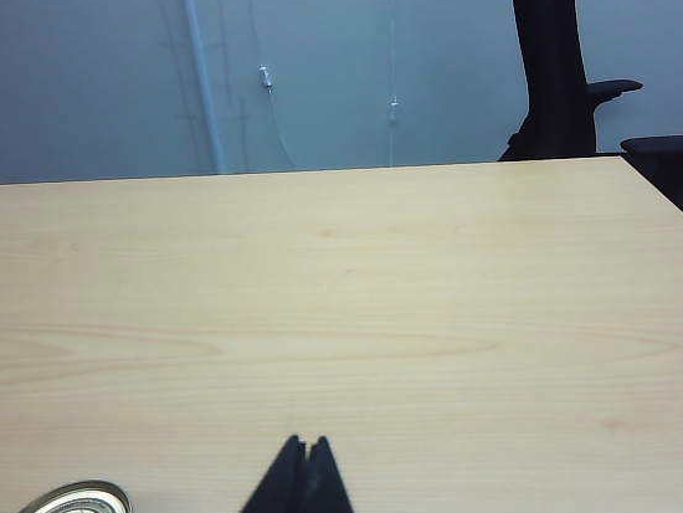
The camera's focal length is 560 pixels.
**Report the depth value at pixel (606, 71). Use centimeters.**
183.7 centimeters

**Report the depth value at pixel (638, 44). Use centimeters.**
178.7 centimeters

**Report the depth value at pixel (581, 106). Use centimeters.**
135.8 centimeters

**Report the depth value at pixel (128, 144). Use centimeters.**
203.3 centimeters

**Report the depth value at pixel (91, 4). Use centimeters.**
182.0 centimeters

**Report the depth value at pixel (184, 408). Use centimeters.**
36.2 centimeters

